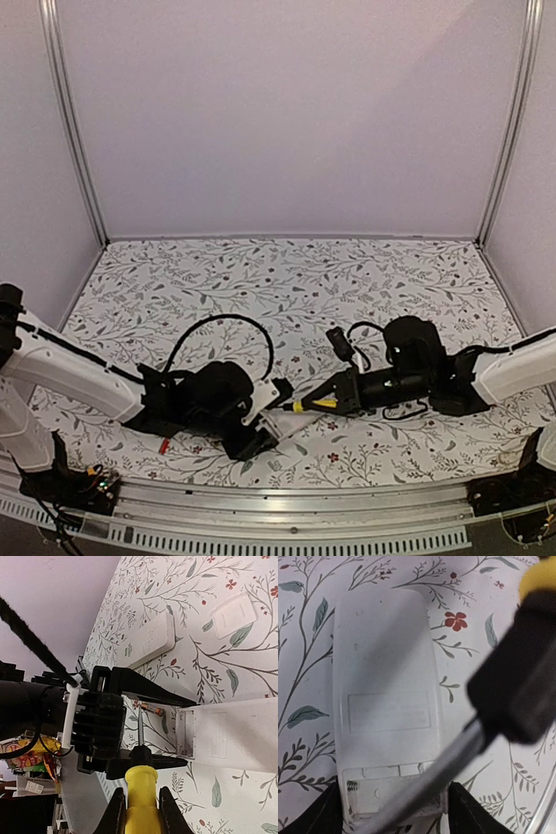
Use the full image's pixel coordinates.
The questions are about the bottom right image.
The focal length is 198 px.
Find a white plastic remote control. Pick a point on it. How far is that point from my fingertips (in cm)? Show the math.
Where the fingertips would meet: at (396, 792), depth ~ 9.4 cm
White plastic remote control: at (383, 672), depth ~ 9.5 cm
Ahead = object depth - fingertip depth = 9.5 - 9.4 = 0.1 cm
Right of the fingertips ~ -0.6 cm
Down from the fingertips ~ -6.2 cm
Total distance = sqrt(ahead**2 + right**2 + down**2) = sqrt(0.1**2 + (-0.6)**2 + (-6.2)**2) = 6.2 cm
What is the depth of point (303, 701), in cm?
11.0
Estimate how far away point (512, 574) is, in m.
0.149
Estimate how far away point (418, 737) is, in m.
0.091
